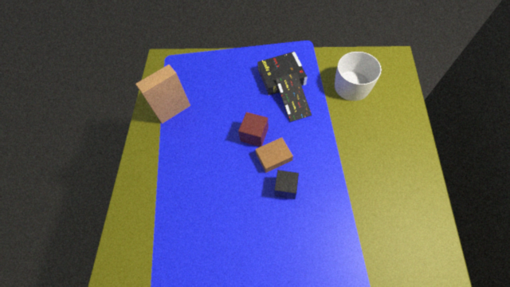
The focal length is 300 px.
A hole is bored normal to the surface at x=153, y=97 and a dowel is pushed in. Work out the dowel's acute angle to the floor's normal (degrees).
90 degrees
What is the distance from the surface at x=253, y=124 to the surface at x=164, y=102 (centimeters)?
21.1 cm
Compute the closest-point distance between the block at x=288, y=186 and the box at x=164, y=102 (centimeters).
28.4 cm
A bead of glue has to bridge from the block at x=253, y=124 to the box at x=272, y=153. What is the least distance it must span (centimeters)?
0.8 cm
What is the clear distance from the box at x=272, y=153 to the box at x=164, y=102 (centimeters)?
21.2 cm
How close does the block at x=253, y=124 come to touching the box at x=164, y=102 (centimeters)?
15.4 cm
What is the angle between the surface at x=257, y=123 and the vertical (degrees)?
90 degrees
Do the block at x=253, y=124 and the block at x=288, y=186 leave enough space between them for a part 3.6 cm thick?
Yes
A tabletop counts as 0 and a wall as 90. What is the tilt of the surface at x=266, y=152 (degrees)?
0 degrees
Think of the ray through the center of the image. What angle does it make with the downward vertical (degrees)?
27 degrees
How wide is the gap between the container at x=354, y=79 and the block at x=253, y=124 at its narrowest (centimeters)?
19.2 cm
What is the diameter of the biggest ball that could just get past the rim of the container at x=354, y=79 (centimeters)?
9.3 cm
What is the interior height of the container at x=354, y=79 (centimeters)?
6.5 cm
